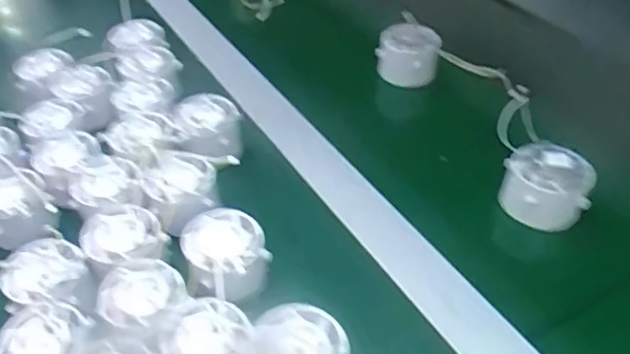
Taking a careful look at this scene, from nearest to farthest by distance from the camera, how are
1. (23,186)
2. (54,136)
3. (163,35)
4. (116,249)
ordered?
(116,249) → (23,186) → (54,136) → (163,35)

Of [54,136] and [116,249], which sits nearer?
[116,249]

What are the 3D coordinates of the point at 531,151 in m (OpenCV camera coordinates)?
(0.147, -0.017, 0.408)

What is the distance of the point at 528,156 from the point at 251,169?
200 mm

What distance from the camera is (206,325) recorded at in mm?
308

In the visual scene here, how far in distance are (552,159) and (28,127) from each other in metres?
0.39

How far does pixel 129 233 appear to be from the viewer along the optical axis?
35.2cm

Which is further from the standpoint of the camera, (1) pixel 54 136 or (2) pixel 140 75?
(2) pixel 140 75

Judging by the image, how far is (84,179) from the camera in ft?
1.28

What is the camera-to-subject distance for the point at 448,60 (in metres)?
0.52

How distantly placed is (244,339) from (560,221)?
0.779 feet

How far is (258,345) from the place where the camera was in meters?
0.30

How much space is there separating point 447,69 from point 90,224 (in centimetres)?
34.0

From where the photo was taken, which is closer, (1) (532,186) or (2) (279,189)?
(1) (532,186)

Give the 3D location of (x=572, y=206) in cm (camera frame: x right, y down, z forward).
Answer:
(17.0, 2.0, 39.9)

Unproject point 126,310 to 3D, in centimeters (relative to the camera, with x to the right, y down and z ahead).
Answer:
(-11.1, 7.8, 31.9)

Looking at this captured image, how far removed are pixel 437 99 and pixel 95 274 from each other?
1.171ft

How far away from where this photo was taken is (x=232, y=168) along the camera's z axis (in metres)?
0.45

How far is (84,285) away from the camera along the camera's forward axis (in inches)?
12.96

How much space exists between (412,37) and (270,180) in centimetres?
18.0

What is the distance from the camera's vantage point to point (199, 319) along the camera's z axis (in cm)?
30.9

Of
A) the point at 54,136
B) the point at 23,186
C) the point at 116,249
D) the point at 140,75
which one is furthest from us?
the point at 140,75

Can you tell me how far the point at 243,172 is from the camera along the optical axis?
450 mm
